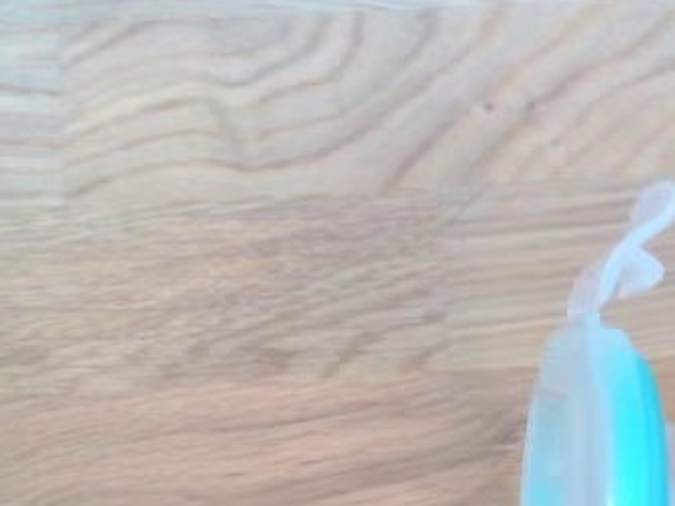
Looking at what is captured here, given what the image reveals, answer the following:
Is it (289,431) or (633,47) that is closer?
(289,431)

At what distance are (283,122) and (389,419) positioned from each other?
0.281 ft

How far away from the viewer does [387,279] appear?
0.327 m

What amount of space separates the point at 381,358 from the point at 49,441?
0.089 meters

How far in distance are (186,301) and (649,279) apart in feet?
0.410

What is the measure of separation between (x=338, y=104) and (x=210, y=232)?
50mm

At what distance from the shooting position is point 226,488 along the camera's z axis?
31.7 cm

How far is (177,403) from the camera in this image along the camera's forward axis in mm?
320

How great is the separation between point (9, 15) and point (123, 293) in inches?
3.25

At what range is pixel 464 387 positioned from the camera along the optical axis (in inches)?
12.71

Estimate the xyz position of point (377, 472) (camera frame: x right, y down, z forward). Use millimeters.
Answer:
(10, 58, 318)

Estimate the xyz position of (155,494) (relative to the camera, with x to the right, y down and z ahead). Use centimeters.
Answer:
(-4.7, 6.3, 31.6)

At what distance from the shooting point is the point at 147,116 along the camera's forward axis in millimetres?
334

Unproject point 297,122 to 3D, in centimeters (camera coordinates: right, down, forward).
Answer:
(-1.1, -3.5, 33.5)

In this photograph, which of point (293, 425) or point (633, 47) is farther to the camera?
point (633, 47)

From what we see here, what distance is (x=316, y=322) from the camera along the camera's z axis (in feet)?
1.066

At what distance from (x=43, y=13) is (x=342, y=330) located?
0.119m

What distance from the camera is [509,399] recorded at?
0.322 metres

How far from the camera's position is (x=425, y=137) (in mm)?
335

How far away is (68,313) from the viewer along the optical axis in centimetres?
32.4
